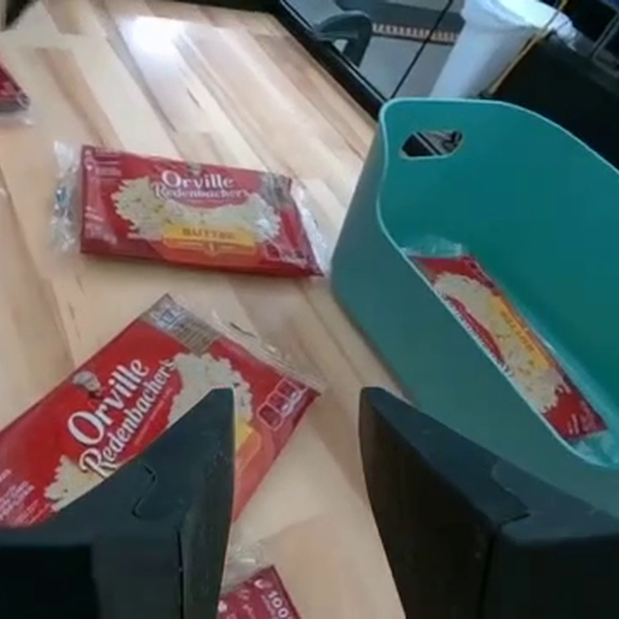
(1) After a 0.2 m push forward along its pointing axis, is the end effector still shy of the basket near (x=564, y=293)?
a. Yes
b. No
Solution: a
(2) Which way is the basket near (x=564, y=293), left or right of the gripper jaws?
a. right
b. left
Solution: a
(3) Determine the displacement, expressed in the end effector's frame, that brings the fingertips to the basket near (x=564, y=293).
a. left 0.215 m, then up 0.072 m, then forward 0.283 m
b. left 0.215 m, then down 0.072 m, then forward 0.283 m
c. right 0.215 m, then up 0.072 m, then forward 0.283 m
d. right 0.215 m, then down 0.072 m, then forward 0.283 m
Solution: d
